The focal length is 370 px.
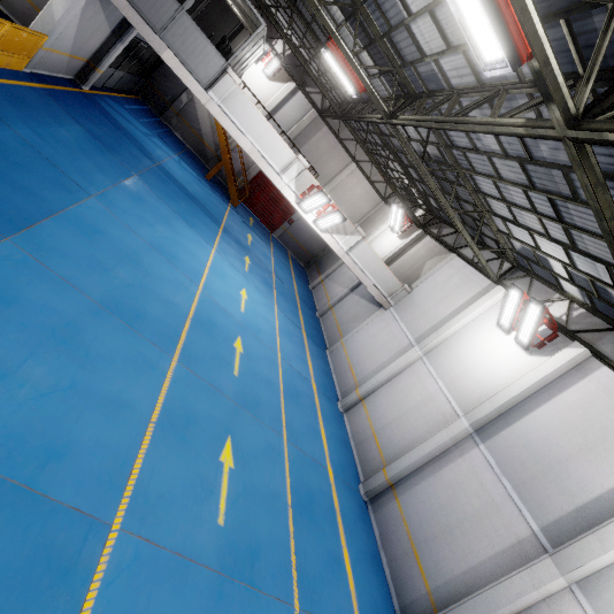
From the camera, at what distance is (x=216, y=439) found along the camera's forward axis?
827 centimetres

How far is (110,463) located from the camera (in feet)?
19.6

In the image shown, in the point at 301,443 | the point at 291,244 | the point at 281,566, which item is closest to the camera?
the point at 281,566

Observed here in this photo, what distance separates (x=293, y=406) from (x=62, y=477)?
7.66 metres

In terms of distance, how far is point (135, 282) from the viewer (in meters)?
9.67

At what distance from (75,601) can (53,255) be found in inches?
247

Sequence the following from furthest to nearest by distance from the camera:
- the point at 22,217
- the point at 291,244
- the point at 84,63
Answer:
the point at 291,244
the point at 84,63
the point at 22,217

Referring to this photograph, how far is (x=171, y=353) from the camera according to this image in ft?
29.5

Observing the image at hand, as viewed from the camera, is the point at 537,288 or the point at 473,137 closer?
the point at 473,137

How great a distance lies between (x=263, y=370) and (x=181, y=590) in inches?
275

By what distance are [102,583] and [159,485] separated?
63.8 inches

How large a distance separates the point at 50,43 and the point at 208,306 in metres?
10.3

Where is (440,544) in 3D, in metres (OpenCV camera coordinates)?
(3.50, 6.17, 9.67)

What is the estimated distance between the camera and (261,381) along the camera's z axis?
38.2 feet

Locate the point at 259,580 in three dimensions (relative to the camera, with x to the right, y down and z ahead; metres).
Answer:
(-0.84, 4.89, 6.77)

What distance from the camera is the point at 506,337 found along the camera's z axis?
40.6 ft

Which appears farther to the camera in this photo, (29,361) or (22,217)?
(22,217)

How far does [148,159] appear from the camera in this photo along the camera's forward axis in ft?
55.0

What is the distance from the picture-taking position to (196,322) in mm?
10794

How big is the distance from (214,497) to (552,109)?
324 inches

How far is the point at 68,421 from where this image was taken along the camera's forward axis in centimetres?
586

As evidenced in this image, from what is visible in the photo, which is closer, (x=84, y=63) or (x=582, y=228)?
(x=582, y=228)

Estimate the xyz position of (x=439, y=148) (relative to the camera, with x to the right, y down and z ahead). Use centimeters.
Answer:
(469, -557, 1267)
